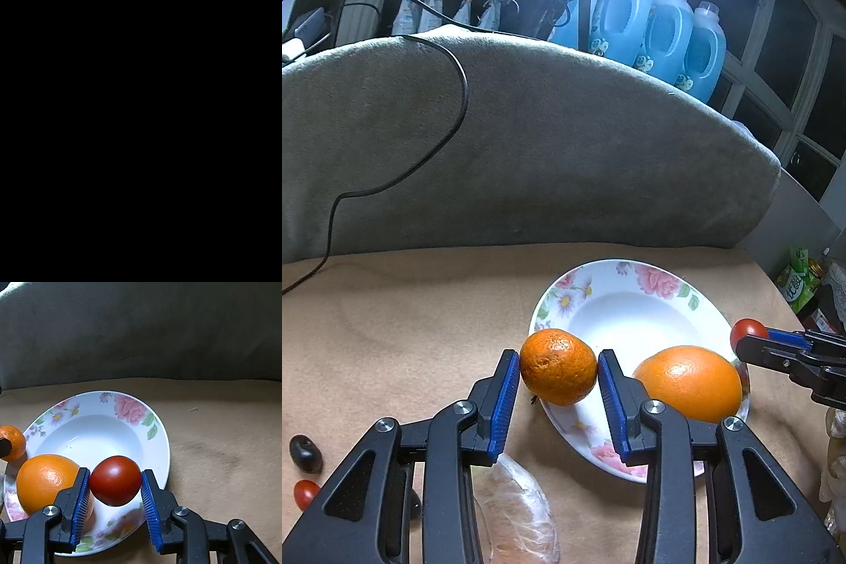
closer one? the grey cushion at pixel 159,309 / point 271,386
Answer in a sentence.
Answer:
In the depth comparison of the grey cushion at pixel 159,309 and point 271,386, the closer one is the grey cushion at pixel 159,309.
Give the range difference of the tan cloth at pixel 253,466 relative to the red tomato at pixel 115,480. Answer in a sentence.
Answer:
The depth offset of the tan cloth at pixel 253,466 relative to the red tomato at pixel 115,480 is 59 millimeters.
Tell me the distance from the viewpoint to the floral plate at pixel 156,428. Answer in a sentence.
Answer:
The image puts the floral plate at pixel 156,428 at a depth of 178 millimeters.
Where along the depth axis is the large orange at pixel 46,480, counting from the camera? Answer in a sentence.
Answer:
In this image, the depth of the large orange at pixel 46,480 is roughly 122 millimeters.
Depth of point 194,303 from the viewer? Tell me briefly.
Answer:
Measured from the camera, point 194,303 is 174 millimeters away.
